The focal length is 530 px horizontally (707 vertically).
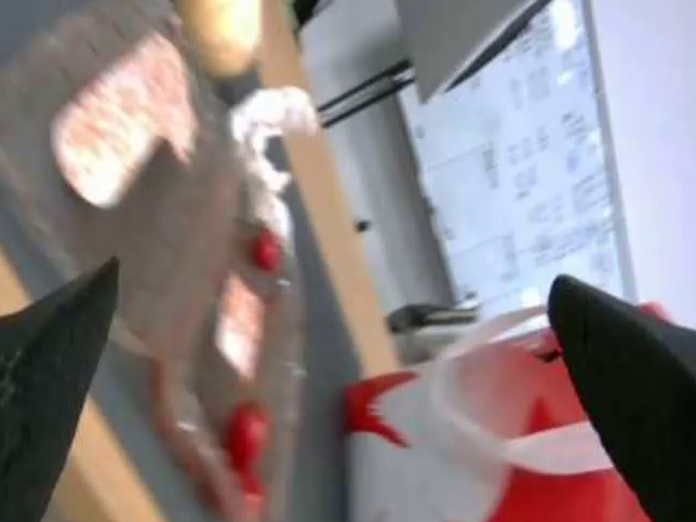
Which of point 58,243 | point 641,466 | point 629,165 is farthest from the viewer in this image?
point 629,165

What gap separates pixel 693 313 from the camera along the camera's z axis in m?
3.041

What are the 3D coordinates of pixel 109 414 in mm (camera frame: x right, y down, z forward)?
(-103, 50, 215)

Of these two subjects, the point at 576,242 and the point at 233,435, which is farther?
the point at 576,242

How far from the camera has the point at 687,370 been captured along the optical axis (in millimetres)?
86

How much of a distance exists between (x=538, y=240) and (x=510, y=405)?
2862mm

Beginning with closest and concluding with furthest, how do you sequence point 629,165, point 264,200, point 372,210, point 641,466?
point 641,466
point 264,200
point 629,165
point 372,210

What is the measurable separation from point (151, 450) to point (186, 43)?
22.1cm

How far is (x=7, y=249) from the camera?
18.3cm

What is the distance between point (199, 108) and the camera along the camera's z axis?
1.148 ft

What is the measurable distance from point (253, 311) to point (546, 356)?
9.09 inches

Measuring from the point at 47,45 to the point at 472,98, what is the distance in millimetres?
2823

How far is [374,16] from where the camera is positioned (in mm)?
2899

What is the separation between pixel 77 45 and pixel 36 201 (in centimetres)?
8.1

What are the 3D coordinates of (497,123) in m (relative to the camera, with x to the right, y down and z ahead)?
(0.781, -0.543, 2.901)

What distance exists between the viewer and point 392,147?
10.366 ft

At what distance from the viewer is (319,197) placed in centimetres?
68.1

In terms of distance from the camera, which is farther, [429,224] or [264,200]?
[429,224]

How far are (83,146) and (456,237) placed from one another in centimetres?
306.8

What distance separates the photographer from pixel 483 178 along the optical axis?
120.14 inches

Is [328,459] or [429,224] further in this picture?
[429,224]

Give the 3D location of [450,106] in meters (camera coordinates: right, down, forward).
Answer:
(0.536, -0.619, 2.911)

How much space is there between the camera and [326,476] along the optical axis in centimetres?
45.3
